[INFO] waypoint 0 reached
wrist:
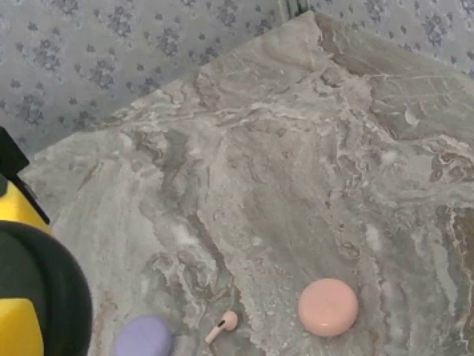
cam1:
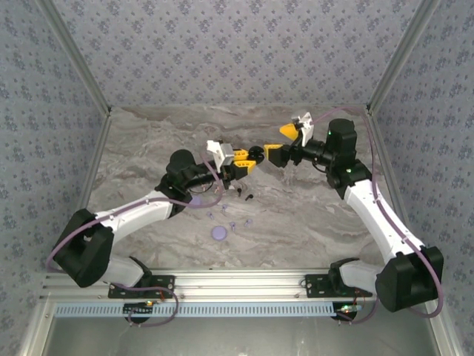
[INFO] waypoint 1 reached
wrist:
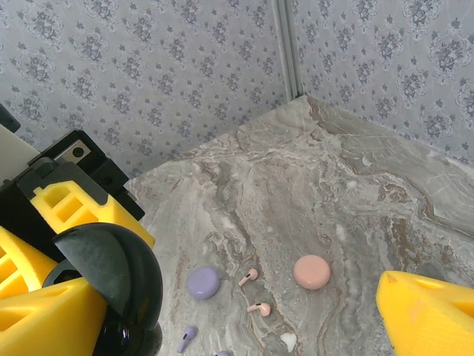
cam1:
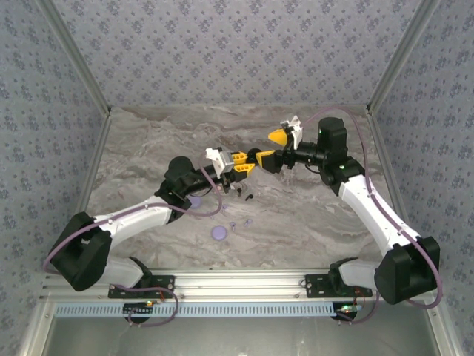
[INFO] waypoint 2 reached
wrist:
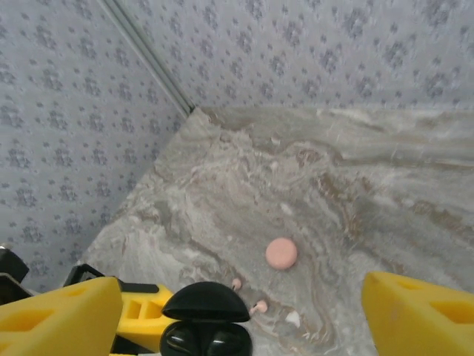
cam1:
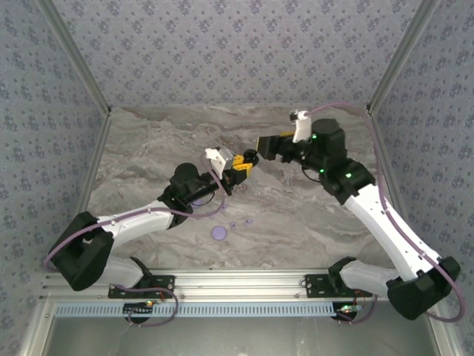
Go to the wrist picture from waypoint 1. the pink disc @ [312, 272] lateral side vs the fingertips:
right
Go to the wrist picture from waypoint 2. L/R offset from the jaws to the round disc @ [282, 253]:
right by 2.6 inches
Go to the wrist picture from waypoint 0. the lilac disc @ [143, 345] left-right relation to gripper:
left
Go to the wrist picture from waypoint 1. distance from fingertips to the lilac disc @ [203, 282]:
14.0 inches
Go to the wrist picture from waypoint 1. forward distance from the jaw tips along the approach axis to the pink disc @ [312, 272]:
9.1 inches
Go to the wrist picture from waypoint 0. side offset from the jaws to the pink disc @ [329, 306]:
right by 1.7 inches
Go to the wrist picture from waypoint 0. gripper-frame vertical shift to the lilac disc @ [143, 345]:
down by 11.0 inches
